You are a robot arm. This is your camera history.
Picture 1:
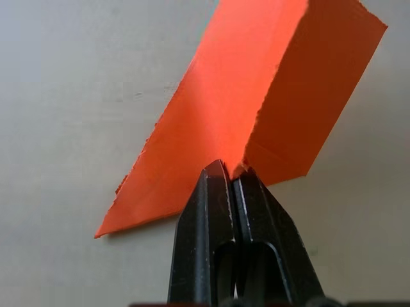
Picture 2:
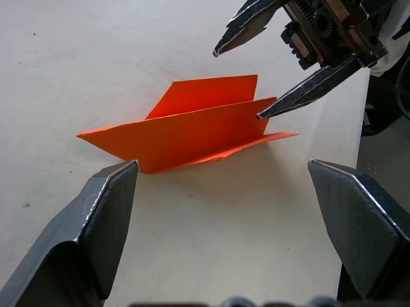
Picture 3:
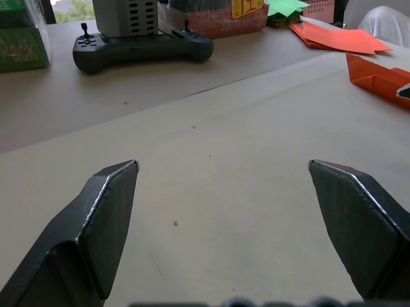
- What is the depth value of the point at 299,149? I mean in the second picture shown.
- 231 mm
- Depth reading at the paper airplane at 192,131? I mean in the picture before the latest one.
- 162 mm
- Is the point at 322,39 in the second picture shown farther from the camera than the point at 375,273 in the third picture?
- yep
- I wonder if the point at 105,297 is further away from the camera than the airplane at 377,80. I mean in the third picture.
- nope
